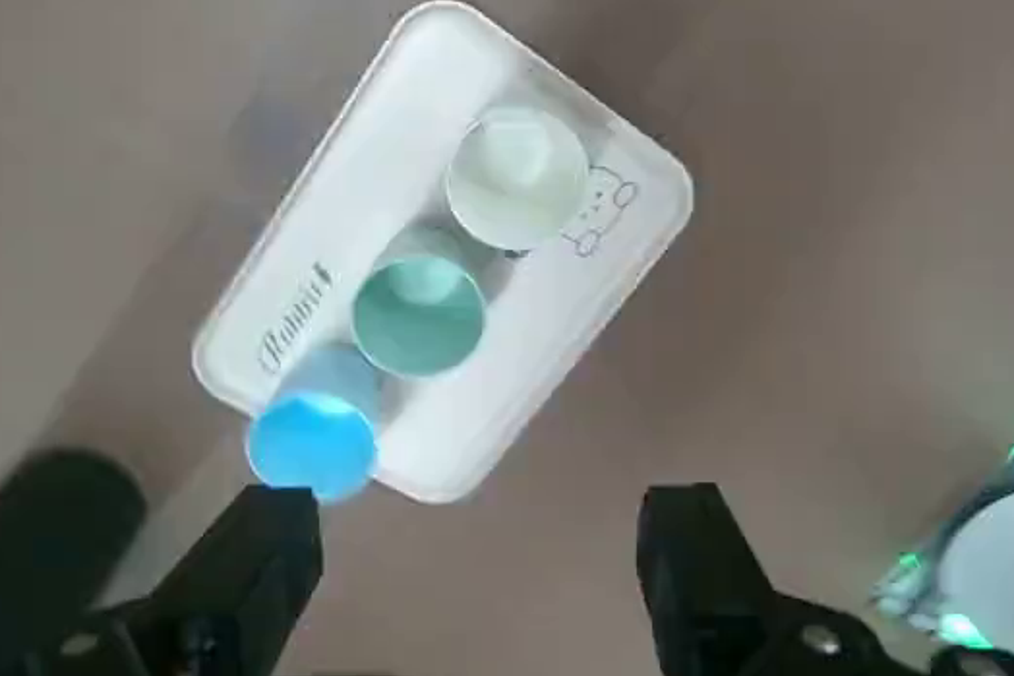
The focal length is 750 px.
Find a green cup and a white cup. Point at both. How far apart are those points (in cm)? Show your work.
Green cup: pixel (418, 307), depth ≈ 48.7 cm
White cup: pixel (517, 175), depth ≈ 44.1 cm
Difference across the image ≈ 10.3 cm
Depth difference = 48.7 − 44.1 = 4.6 cm
Distance = √(difference across the image² + depth difference²) = √(10.3² + 4.6²) = 11.3 cm
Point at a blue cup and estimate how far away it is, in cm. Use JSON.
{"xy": [316, 432], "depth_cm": 46.4}
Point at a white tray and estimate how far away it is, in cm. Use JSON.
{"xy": [447, 62], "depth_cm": 45.0}
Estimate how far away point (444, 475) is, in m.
0.55
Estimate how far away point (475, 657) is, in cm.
62.3
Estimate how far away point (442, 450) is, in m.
0.55
